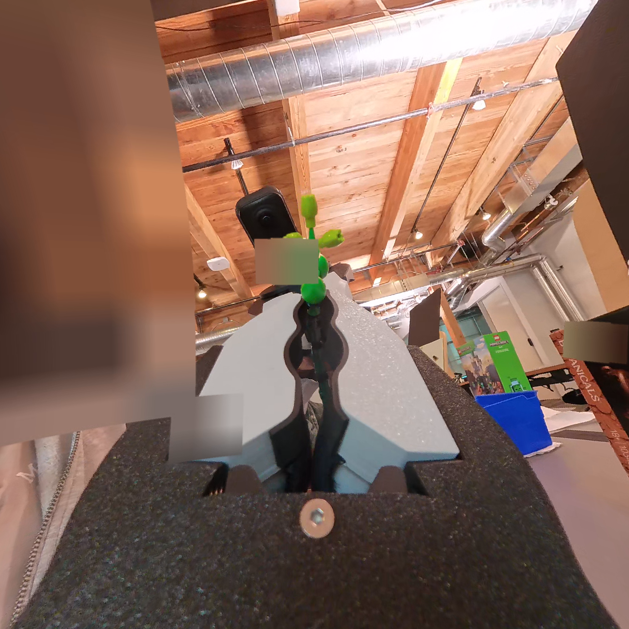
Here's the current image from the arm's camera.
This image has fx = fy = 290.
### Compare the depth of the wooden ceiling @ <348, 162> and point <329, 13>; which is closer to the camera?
point <329, 13>

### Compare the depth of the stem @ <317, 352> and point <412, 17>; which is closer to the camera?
stem @ <317, 352>

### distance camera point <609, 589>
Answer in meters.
0.204

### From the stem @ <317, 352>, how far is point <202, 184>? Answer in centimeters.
332.3

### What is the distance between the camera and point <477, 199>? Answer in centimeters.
399.8

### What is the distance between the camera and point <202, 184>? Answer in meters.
2.968

